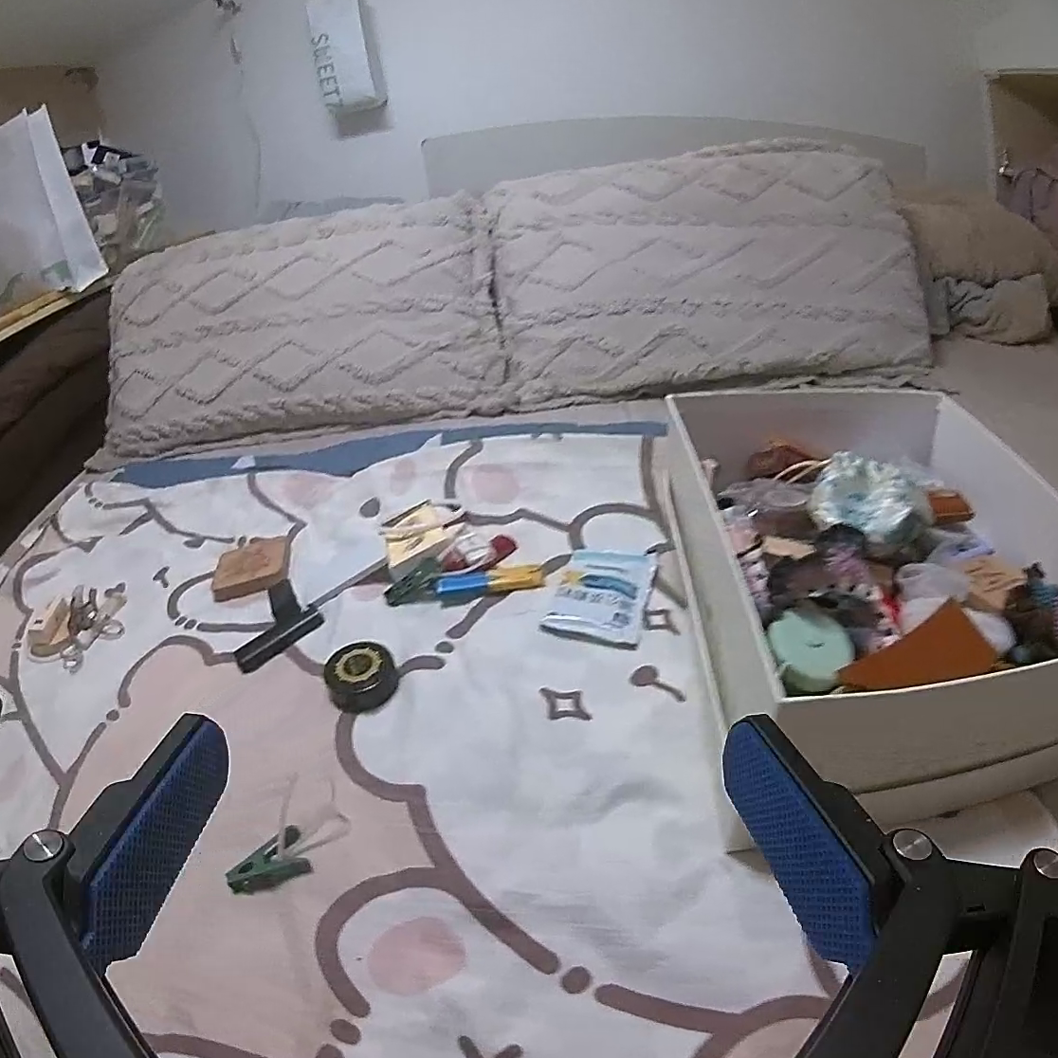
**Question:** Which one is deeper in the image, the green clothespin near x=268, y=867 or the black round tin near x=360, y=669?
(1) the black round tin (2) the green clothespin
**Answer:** 1

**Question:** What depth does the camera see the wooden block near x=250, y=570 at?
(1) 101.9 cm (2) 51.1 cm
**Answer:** 2

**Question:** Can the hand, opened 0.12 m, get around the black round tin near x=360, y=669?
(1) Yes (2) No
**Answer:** 1

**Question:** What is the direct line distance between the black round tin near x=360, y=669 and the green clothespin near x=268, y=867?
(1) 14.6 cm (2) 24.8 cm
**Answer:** 1

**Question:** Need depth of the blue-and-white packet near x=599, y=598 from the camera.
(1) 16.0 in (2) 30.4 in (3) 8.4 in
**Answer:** 1

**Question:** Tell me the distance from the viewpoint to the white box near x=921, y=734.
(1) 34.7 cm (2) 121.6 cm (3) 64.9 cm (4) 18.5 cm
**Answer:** 4

